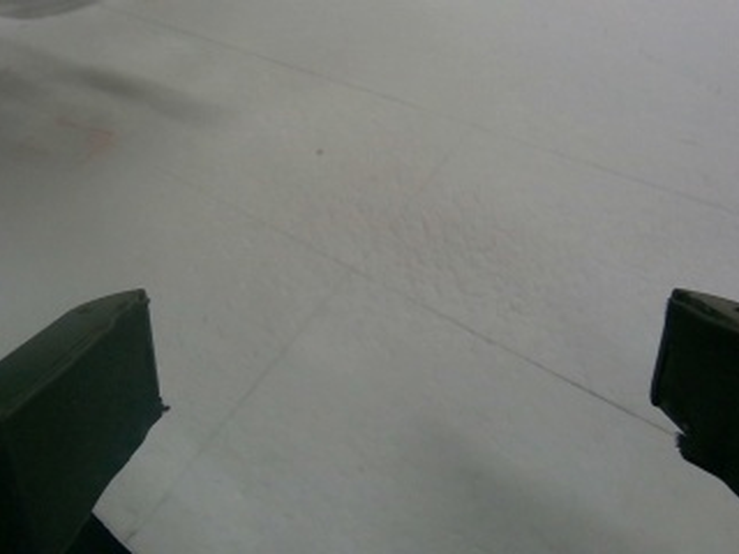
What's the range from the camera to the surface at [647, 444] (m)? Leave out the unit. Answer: 0.143
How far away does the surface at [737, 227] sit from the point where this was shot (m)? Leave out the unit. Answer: 0.182
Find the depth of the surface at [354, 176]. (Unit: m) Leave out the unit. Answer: 0.214
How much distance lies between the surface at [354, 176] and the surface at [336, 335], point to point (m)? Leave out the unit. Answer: 0.076
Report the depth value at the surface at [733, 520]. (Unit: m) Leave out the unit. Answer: 0.130
